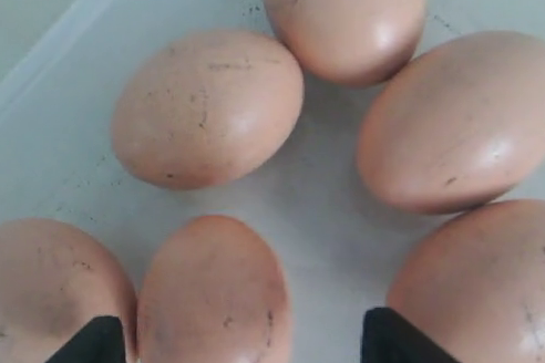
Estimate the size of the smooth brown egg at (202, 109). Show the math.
True span ≈ 5.0 cm
Edges: (115, 109), (300, 109)
Apparent span = 300 - 115 = 185 px
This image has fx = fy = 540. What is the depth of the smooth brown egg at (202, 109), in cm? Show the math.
Distance from the camera = focal length * true span / apparent span = 540 * 5.0 / 185 = 14.6 cm
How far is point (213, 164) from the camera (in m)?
0.14
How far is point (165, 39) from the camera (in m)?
0.19
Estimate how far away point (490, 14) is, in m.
0.18
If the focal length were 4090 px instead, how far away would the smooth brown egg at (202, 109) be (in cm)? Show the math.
Distance from the camera = focal length * true span / apparent span = 4090 * 5.0 / 185 = 110.5 cm
